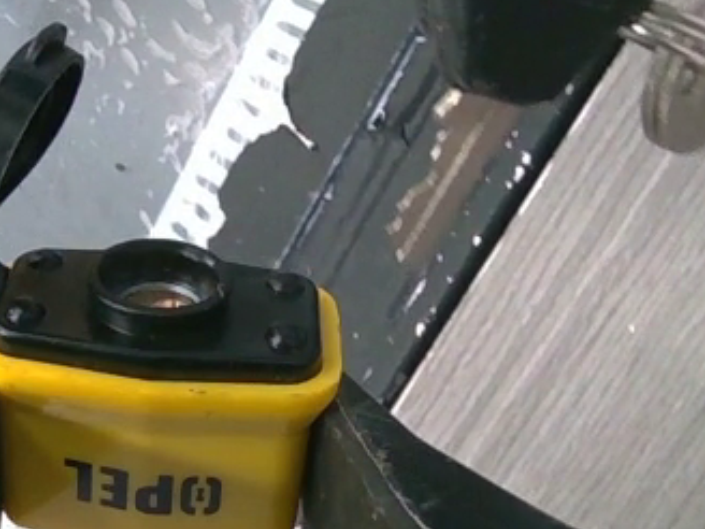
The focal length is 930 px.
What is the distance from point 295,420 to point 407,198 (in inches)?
7.97

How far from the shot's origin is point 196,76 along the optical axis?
14.75 inches

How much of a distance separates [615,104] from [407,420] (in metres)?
0.11

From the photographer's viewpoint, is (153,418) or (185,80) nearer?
(153,418)

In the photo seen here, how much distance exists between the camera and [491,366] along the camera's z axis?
29.2 cm

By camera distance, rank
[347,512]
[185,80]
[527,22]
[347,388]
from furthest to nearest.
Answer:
[185,80] → [347,388] → [347,512] → [527,22]

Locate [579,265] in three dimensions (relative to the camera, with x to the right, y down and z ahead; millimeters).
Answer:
(63, 0, 284)

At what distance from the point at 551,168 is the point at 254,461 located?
193 millimetres

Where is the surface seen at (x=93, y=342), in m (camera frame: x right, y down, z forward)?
(-0.033, 0.010, 0.114)

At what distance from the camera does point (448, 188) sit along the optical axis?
0.31 m

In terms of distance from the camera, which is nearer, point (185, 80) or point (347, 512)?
point (347, 512)

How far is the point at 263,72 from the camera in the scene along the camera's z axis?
35.7 cm

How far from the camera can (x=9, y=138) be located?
101mm

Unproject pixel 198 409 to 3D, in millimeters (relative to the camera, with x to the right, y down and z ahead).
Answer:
(-19, 18, 115)

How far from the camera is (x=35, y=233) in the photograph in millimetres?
414

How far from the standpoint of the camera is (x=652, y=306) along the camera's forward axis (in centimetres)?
27.1

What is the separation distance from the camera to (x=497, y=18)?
0.279 feet

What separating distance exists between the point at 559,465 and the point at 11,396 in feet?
0.64

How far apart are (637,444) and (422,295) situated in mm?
78

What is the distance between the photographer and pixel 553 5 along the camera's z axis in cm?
8.6

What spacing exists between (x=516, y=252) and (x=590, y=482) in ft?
0.23

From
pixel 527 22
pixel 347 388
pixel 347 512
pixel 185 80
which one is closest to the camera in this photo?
pixel 527 22

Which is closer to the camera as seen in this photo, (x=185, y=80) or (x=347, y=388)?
(x=347, y=388)
